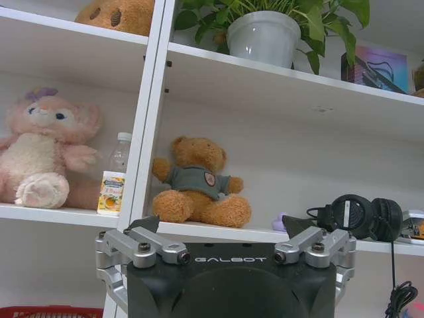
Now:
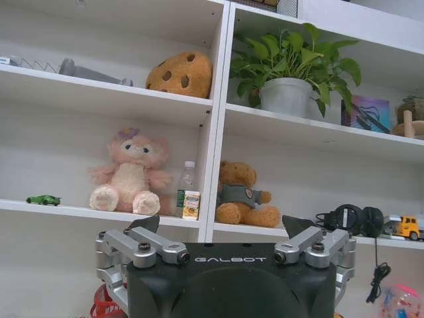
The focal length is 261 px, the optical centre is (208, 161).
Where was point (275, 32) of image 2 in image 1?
out of view
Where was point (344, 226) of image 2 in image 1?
[345, 226]
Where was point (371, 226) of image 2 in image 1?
[384, 225]
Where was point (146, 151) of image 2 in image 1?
[61, 117]
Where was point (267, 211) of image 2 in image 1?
[233, 204]
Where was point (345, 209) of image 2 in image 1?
[347, 202]
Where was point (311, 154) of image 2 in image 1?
[302, 131]
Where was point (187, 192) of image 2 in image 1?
[106, 173]
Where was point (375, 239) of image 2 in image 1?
[391, 245]
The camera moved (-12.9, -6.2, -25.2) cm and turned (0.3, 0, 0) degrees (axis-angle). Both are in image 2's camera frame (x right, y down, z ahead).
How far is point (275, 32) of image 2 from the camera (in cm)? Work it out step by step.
Same point in image 1: out of view, so can't triangulate
Depth by eye ≈ 89.7 cm
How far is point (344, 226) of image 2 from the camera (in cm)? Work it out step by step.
Same point in image 1: (345, 226)
Lens distortion: small
Corrected for the turn = (345, 226) rotated by (-0.3, 0, 0) degrees = (345, 227)
Shift in x = 345 - 344 = 1 px, too small to triangulate
Depth by eye ≈ 81.8 cm
